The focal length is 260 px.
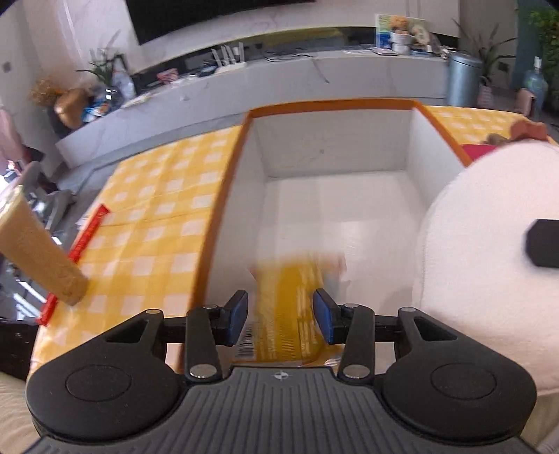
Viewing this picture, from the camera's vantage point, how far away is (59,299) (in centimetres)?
26.6

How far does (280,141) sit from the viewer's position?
31.3cm

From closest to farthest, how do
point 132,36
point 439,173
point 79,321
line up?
point 439,173, point 79,321, point 132,36

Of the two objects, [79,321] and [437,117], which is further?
[437,117]

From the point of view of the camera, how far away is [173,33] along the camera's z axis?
128.0cm

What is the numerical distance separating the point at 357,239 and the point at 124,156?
181.9 centimetres

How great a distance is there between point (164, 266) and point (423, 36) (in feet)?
6.751

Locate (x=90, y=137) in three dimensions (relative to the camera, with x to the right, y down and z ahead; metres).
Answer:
(-1.484, -0.759, 1.550)

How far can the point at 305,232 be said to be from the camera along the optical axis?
0.287m

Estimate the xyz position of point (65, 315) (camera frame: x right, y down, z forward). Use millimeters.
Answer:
(-299, 114, 260)

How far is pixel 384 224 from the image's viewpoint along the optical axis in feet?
0.900

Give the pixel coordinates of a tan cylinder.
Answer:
(38, 251)

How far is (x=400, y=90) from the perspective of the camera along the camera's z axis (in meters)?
1.426

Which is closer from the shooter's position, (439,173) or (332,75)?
(439,173)

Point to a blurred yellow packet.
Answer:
[283,314]

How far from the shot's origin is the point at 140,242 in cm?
32.5

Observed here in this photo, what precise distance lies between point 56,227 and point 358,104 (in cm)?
168.5

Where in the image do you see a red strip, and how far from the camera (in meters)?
(87, 230), 0.362 meters

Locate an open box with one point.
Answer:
(231, 194)

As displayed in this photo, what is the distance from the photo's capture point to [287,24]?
4.312ft

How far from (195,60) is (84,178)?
1175 mm
